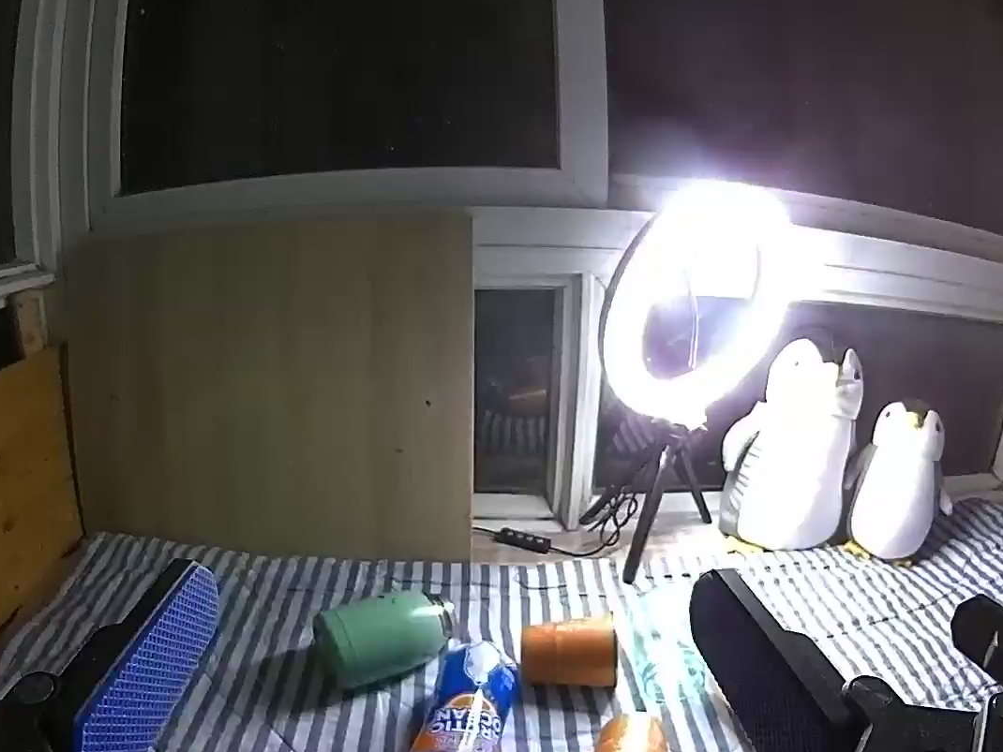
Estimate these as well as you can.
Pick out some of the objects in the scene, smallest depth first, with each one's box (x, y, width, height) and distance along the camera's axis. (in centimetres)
orange cup: [519, 616, 98, 71]; 46.0 cm
green metal bottle: [313, 591, 143, 99]; 46.5 cm
penguin plush toy: [848, 402, 103, 158]; 57.8 cm
ring light: [600, 181, 194, 248]; 62.5 cm
penguin plush toy: [719, 339, 143, 211]; 65.6 cm
wooden board: [63, 213, 409, 346]; 66.6 cm

